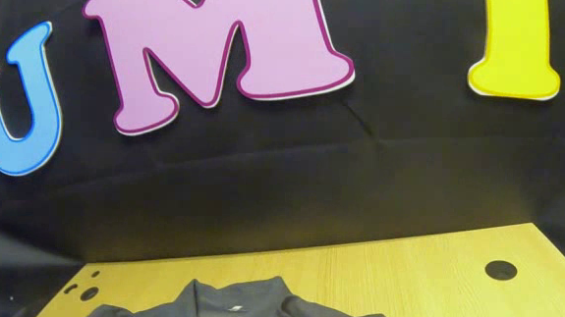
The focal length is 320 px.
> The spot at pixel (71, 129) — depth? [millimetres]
463 mm.
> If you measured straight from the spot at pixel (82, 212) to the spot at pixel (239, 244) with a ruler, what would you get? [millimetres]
347 mm.
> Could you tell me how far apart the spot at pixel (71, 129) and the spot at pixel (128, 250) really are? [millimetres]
334 mm.
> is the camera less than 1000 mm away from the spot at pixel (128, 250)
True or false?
True.
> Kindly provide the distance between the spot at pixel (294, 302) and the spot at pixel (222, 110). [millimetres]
312 mm.
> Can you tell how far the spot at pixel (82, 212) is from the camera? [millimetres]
554 mm.
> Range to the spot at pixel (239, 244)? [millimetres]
581 mm.
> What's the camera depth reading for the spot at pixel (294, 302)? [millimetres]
369 mm.
